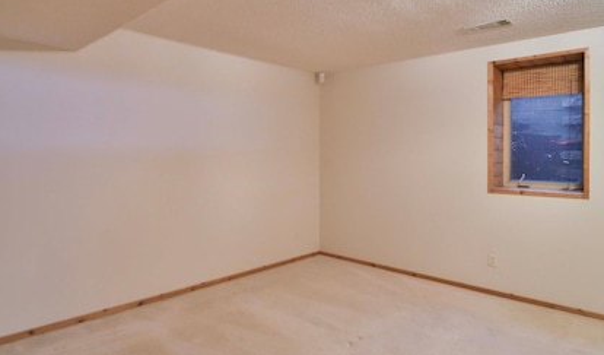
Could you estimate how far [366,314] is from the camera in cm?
337

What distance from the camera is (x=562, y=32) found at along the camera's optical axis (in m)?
3.56

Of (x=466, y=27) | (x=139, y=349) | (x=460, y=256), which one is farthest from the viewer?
(x=460, y=256)

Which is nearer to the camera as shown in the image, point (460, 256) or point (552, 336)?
point (552, 336)

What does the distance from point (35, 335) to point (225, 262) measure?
1812 mm

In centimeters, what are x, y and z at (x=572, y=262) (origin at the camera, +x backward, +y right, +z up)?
(-354, 226, -72)

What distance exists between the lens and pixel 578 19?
127 inches

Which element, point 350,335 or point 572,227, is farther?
point 572,227

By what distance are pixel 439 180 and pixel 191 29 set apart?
2.81m

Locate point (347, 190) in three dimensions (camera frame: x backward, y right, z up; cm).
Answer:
(-506, 55, -17)

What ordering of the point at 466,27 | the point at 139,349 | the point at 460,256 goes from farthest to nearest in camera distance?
1. the point at 460,256
2. the point at 466,27
3. the point at 139,349

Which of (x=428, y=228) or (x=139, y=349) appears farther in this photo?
(x=428, y=228)

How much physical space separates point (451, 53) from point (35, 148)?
3793mm

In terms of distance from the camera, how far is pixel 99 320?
3.13m

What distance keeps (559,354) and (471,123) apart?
213cm

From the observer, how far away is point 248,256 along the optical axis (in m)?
4.46

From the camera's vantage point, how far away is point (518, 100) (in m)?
4.04

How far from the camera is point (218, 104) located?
408 centimetres

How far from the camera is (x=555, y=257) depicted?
3628mm

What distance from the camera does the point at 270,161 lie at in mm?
4686

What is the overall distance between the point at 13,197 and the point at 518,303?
4220mm

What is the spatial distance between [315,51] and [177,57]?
4.40ft

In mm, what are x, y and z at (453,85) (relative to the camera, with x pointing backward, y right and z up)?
(-4179, 1490, 910)
